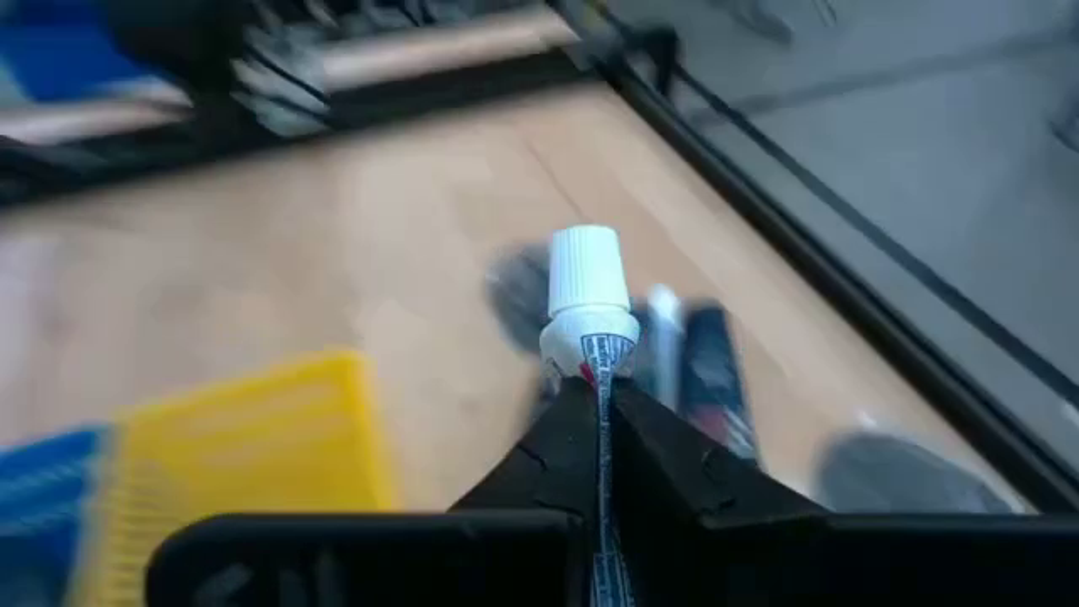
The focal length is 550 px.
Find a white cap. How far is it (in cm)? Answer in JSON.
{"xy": [585, 255], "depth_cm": 11.2}
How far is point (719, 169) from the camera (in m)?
0.45
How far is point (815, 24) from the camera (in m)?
2.79
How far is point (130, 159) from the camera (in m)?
0.45
